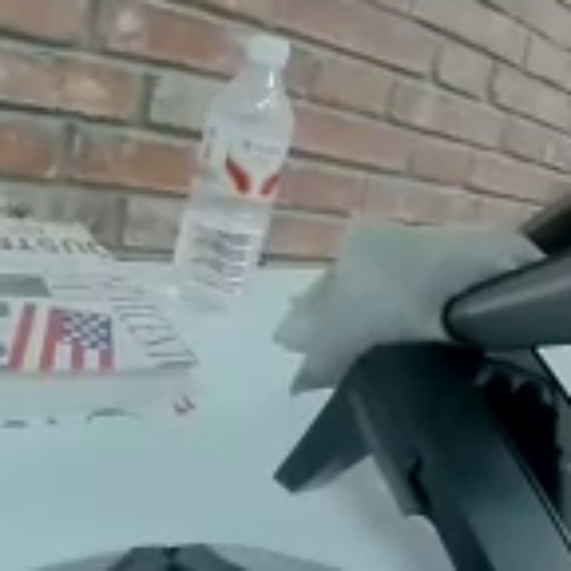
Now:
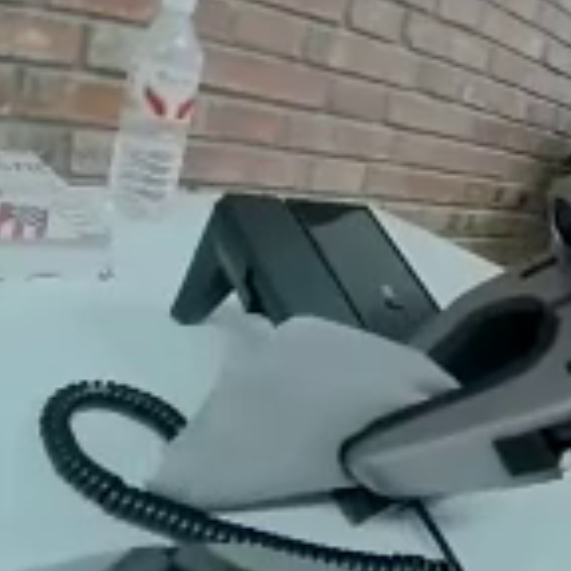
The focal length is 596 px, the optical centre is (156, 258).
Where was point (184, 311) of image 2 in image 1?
[295, 475]
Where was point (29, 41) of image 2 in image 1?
[82, 92]
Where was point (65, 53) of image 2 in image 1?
[124, 107]
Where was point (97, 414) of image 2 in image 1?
out of view
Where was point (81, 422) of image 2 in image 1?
out of view
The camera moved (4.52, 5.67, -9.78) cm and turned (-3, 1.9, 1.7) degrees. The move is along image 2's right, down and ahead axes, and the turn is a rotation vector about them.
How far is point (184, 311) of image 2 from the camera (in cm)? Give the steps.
Same point in image 1: (295, 475)
Lens distortion: too large to triangulate
Estimated depth ≈ 39.7 cm
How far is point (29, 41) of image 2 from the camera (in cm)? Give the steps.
Same point in image 1: (82, 92)
Lens distortion: too large to triangulate
Estimated depth ≈ 59.6 cm
